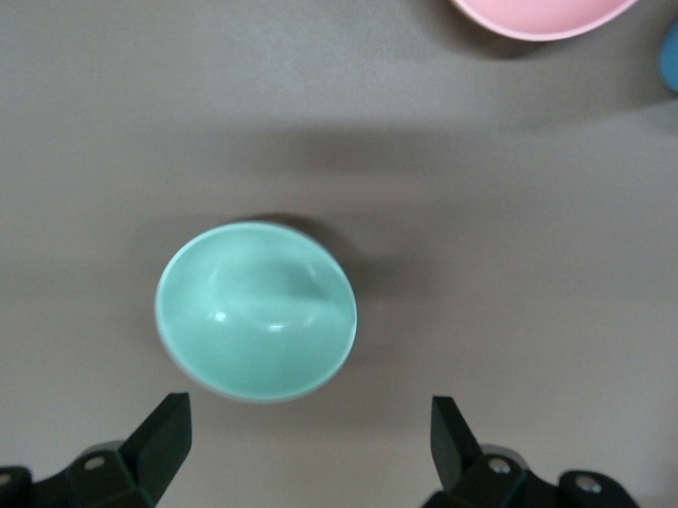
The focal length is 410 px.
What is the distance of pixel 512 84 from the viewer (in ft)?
0.886

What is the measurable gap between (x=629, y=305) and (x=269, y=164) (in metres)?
0.304

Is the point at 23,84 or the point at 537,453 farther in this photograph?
the point at 537,453

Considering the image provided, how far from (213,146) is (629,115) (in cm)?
28.7

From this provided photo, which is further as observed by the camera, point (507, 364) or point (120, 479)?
point (507, 364)

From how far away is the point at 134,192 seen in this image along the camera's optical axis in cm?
29.7

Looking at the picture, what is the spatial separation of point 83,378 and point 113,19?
0.287 meters

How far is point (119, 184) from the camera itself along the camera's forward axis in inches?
11.61

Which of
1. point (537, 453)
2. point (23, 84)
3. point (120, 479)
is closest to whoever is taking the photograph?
point (120, 479)

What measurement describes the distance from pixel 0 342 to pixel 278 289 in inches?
9.64

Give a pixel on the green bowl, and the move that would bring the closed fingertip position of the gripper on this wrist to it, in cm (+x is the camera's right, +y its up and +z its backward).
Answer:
(256,310), offset (-5.6, 1.6, -16.0)

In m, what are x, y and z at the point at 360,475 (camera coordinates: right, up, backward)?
(0.018, -0.213, -0.394)

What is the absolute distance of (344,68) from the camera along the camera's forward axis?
0.877 feet

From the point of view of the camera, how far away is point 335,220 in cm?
30.4

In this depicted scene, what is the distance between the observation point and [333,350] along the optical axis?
298mm

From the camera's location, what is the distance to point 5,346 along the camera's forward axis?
0.344m

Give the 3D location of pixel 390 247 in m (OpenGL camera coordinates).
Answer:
(0.037, 0.006, -0.311)

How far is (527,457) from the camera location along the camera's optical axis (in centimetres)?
38.4
